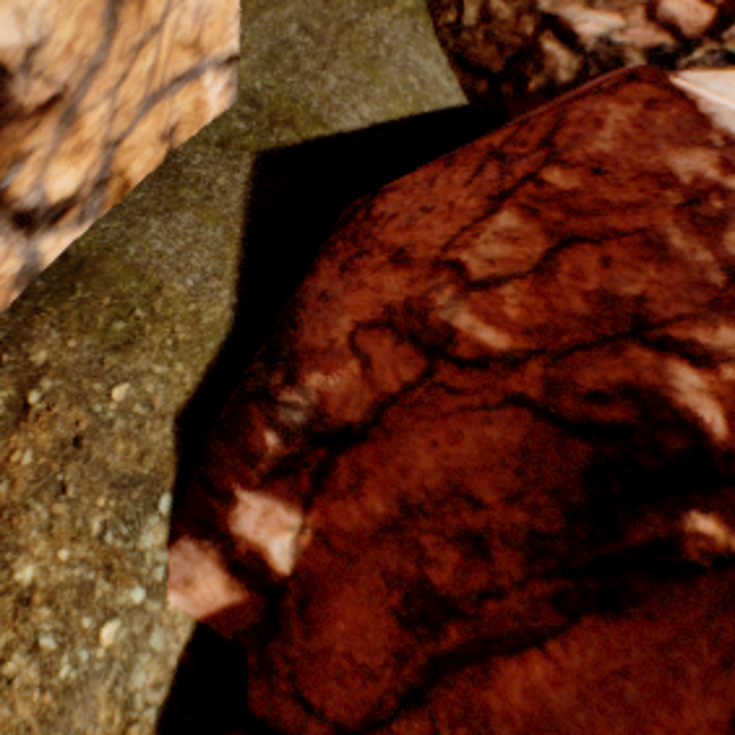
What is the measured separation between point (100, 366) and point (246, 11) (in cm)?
560

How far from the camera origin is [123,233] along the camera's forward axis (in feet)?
29.3

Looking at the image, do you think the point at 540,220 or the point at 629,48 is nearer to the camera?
the point at 540,220

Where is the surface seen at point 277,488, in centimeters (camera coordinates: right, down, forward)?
(-84, 107, 763)

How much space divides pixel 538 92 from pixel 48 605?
8.53 metres

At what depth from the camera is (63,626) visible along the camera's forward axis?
275 inches

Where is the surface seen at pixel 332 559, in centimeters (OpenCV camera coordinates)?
(-34, 169, 759)

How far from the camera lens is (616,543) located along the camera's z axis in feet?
22.7

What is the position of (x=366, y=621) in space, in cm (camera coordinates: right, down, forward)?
(-4, 218, 745)

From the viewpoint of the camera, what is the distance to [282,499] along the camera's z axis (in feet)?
24.9

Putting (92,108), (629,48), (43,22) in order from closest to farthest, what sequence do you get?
(43,22) → (92,108) → (629,48)

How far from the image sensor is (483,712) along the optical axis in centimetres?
697

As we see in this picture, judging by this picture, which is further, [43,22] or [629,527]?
[629,527]

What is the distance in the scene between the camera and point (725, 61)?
36.1ft

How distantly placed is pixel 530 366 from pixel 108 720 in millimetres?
4622

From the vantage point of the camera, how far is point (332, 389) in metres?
7.85

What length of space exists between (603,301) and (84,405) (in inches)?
192

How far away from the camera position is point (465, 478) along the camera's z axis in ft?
24.6

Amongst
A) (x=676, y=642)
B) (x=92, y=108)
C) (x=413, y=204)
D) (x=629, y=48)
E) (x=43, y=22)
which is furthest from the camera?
(x=629, y=48)

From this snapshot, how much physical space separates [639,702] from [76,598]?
4.58 meters

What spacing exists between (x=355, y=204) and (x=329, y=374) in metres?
2.55

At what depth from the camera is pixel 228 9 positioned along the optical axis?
8553 mm

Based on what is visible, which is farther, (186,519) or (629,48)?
(629,48)
